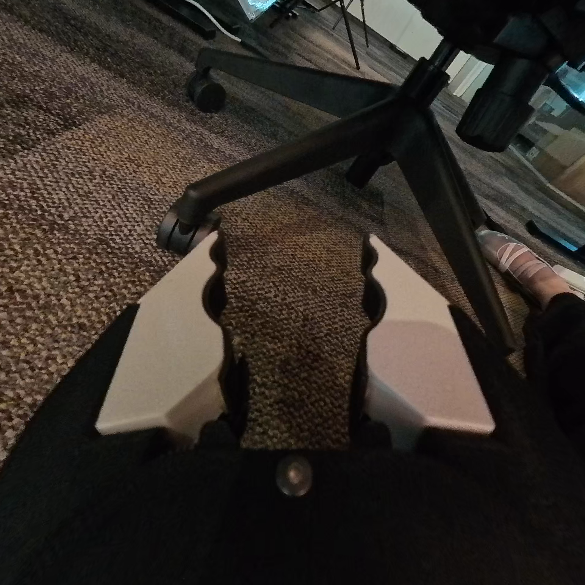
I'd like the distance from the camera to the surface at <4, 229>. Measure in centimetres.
Roughly 27.0 centimetres.
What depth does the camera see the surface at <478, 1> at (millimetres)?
267 millimetres from the camera.
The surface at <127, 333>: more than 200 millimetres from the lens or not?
No
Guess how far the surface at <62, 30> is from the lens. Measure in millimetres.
Somewhere near 496 millimetres.
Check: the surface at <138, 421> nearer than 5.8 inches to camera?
Yes
